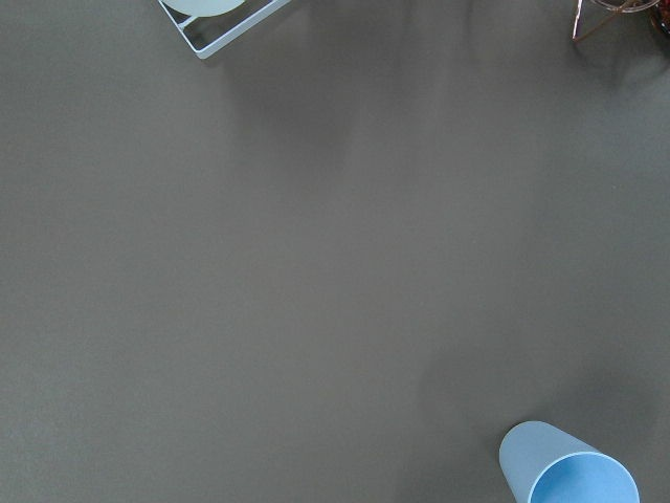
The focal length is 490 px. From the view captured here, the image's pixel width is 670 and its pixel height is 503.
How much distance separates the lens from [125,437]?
390mm

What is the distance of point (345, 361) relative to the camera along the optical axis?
1.296 ft

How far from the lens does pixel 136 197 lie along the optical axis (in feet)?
1.268

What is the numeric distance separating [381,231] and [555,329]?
0.165 m

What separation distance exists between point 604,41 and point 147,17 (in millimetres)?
369

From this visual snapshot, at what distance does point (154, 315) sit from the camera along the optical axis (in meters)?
0.389

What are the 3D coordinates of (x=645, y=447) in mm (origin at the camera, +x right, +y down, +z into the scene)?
(260, 162, 406)

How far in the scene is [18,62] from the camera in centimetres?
38.1

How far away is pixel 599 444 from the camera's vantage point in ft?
1.329

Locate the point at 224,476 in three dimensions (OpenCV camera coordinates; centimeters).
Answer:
(-9.0, 17.9, 39.3)

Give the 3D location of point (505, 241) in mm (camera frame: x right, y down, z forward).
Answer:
(138, -10, 397)

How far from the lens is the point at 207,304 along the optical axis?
39.0cm

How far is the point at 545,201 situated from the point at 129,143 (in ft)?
1.110

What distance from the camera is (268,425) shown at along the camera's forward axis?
0.394 m

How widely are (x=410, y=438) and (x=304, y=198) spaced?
0.701ft

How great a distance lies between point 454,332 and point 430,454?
102mm

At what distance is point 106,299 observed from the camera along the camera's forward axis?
38.7cm

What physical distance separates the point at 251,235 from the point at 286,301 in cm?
6.0
